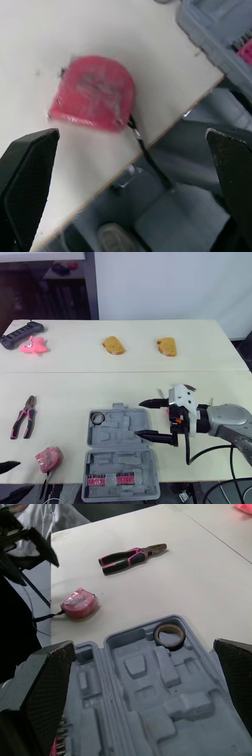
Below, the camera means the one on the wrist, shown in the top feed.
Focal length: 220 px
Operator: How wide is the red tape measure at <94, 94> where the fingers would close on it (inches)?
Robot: 2.2 in
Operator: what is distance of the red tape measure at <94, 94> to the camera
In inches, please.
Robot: 6.4 in
